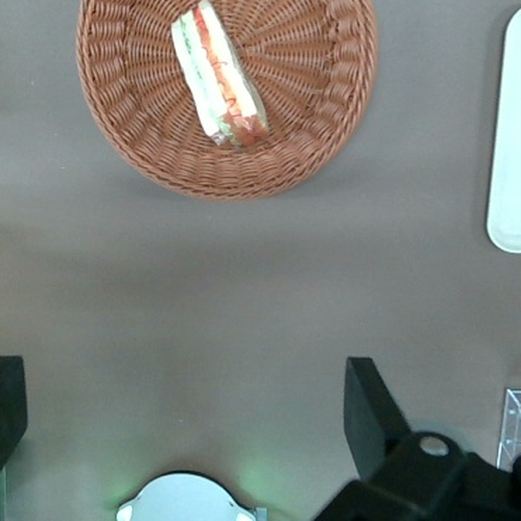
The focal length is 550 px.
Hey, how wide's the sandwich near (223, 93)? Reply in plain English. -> From the image, the width of the sandwich near (223, 93) is estimated at 5.1 cm.
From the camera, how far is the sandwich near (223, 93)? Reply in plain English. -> The sandwich near (223, 93) lies at roughly 48.1 cm from the camera.
